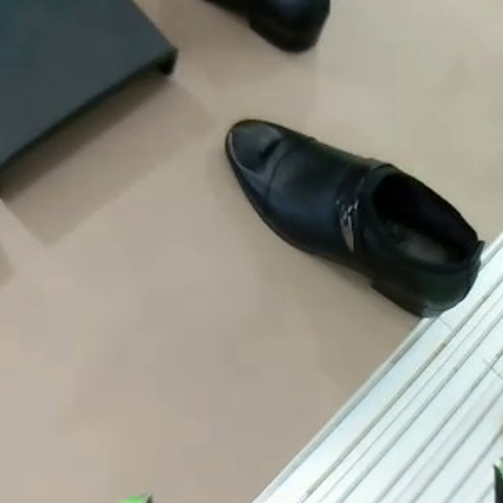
the shoe @ (347, 209) grip opening (metres)	0.098
the shoe @ (347, 209) depth (from camera) (metres)	0.508
